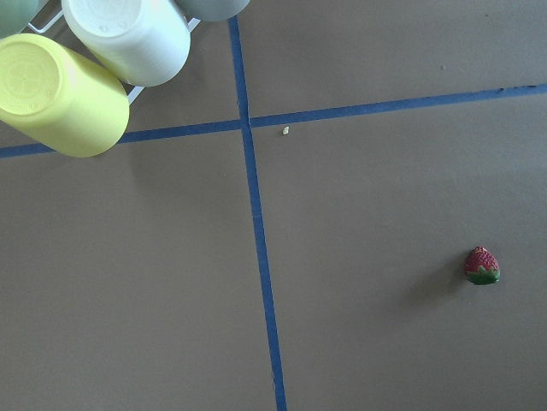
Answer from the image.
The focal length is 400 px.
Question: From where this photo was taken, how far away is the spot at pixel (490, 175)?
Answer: 15.9 in

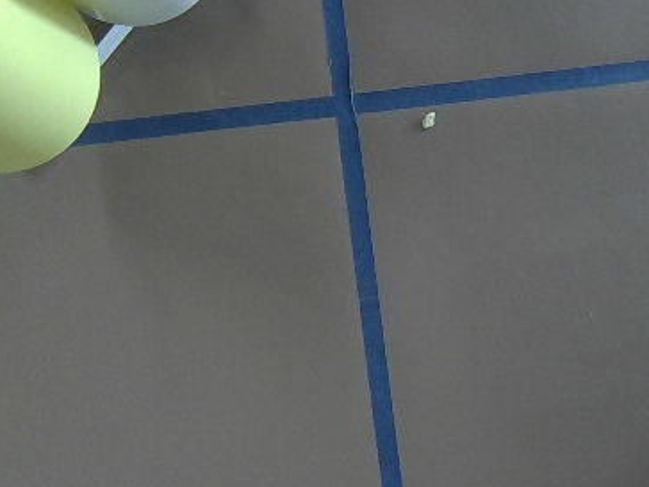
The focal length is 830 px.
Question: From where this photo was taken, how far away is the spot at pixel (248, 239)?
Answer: 15.6 in

